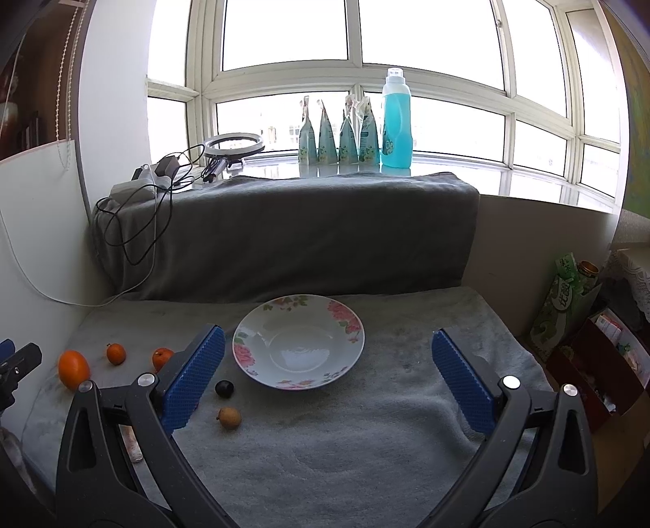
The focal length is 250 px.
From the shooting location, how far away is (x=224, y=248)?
418 mm

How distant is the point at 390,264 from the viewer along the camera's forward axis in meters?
0.441

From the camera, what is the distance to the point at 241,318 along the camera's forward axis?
39.4 cm

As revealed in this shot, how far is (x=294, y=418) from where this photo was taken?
0.779 ft

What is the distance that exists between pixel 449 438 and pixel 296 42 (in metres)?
1.349

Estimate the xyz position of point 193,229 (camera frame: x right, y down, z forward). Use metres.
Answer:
(-0.236, -0.048, 0.400)

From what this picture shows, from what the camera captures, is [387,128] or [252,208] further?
[387,128]

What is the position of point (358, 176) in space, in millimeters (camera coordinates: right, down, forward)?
(57, -145, 437)

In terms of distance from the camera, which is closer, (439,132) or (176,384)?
(176,384)

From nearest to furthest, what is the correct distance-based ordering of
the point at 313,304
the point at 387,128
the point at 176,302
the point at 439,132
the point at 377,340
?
the point at 377,340 → the point at 313,304 → the point at 176,302 → the point at 387,128 → the point at 439,132

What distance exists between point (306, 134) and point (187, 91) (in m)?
0.610

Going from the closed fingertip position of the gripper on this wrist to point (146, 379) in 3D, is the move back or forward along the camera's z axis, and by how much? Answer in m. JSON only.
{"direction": "back", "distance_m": 0.068}

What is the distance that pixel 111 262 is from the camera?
1.347 feet

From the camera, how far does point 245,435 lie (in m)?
0.213

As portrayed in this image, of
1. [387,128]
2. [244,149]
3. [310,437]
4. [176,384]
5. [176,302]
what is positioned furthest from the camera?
[244,149]

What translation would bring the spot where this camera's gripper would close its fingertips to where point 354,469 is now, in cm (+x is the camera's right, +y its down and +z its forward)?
(2.6, 17.1, 4.8)

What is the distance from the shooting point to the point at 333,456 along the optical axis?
0.192 metres

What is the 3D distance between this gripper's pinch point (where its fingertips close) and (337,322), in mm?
239

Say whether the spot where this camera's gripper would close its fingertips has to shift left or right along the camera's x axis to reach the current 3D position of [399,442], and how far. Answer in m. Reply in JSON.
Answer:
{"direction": "right", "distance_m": 0.074}

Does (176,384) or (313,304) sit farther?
(313,304)

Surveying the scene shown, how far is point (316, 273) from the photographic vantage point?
17.61 inches

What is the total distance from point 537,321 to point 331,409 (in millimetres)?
661

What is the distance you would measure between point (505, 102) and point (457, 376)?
1502 mm

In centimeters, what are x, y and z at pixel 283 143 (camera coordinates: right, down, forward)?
(-19.9, -52.3, 107.1)

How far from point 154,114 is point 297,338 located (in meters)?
0.917

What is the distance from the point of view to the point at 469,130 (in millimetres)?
1026

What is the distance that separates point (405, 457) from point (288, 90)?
1.224 meters
